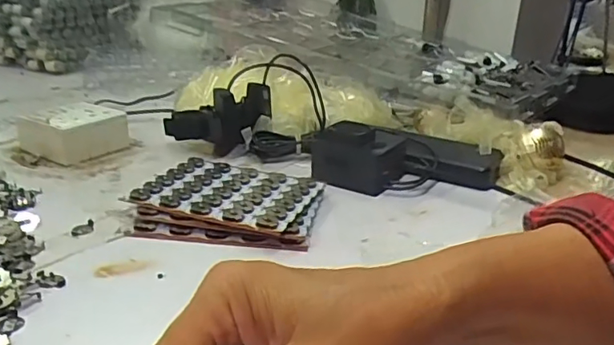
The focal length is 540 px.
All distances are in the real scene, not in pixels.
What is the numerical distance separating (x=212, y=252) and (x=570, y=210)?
9.95 inches

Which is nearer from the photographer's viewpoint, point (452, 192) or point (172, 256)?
point (172, 256)

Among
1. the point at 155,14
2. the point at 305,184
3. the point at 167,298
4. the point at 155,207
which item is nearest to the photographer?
the point at 167,298

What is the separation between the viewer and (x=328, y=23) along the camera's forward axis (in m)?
0.96

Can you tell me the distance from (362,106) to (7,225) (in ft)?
1.33

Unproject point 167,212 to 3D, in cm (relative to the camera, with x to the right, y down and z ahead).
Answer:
(-11.5, 3.3, 44.8)

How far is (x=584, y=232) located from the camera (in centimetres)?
28.1

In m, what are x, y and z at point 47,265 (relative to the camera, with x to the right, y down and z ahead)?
(-0.186, 0.067, 0.388)

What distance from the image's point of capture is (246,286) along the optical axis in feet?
0.72

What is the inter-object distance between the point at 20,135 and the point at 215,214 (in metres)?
0.30

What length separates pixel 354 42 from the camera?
2.784 feet

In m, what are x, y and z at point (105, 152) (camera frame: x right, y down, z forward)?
(-0.224, -0.023, 0.600)

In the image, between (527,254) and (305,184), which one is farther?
(305,184)

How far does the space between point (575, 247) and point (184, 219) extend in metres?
0.29

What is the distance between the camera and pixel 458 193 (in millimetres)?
545

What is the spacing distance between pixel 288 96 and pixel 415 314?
479 mm

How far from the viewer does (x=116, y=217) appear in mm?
457

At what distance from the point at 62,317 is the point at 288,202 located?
0.20 m

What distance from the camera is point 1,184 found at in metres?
0.51

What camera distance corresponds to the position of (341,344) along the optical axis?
0.21m

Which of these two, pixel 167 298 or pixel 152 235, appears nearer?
pixel 167 298

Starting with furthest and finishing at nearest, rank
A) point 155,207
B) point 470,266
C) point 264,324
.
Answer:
point 155,207, point 470,266, point 264,324

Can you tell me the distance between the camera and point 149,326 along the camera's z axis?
1.094 ft
